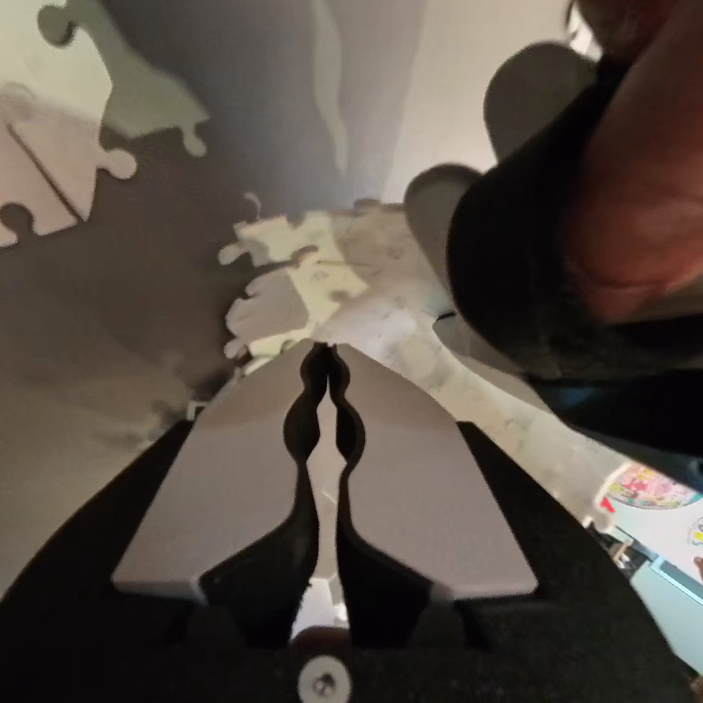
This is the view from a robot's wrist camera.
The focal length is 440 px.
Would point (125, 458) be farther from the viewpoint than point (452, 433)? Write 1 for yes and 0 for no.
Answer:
1
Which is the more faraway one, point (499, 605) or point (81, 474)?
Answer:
Point (81, 474).
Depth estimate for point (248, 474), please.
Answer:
3.1 inches.
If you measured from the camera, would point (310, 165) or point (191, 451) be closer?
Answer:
Point (191, 451).
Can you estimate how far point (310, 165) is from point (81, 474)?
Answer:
4.4 inches.
